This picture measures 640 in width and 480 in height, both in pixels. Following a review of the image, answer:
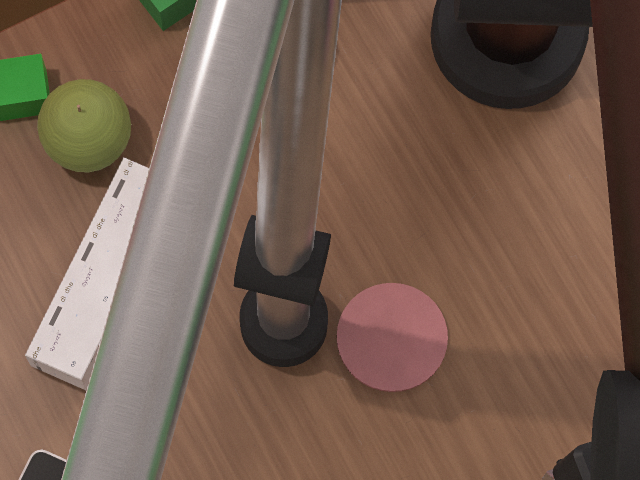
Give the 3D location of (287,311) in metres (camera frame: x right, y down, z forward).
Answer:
(-0.024, 0.053, 1.415)

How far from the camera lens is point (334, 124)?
158.8 cm

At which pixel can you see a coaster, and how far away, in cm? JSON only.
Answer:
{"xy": [392, 337], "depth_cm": 153.2}

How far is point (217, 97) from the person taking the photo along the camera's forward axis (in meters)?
0.81

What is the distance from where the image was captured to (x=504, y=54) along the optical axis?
1.55 metres

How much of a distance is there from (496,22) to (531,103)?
0.445ft

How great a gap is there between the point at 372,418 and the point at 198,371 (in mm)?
144

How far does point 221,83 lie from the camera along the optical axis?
0.81 metres

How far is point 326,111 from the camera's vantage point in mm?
1150

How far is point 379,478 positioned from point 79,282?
0.28m

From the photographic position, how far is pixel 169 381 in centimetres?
80.6

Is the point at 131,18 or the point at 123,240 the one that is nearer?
the point at 123,240

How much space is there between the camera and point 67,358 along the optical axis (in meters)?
1.49

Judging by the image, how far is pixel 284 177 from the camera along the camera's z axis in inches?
47.34

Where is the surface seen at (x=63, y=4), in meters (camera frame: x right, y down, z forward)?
(-0.217, -0.199, 1.616)

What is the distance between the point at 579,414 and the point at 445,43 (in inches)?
12.68
